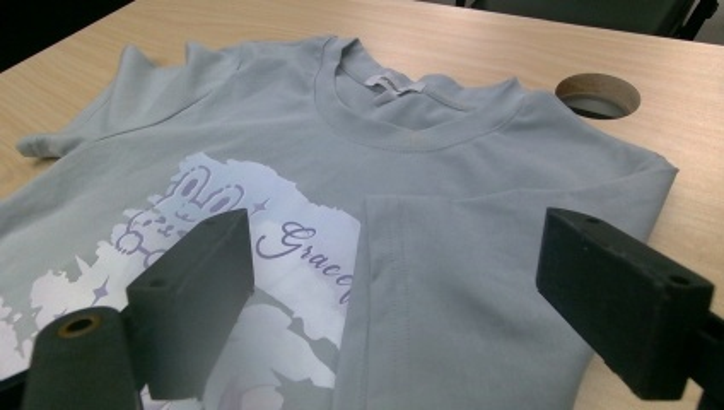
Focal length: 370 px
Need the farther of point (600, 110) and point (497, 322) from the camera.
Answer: point (600, 110)
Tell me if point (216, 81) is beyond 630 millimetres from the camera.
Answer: no
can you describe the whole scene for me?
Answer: a grey t-shirt with a pale cartoon print and purple lettering is laid out on a light wood table, with one side folded over the front. two dark gripper fingers reach in from the bottom of the view, open with nothing between them but the shirt lying beyond. there's a round hole in the tabletop near the shirt, and something dark stands behind the table.
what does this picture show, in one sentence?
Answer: an open black gripper in front of a partly folded grey t-shirt on a light wooden table.
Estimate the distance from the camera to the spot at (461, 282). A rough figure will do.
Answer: 171 millimetres
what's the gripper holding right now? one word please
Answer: nothing
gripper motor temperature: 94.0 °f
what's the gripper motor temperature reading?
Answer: 94.0 °f
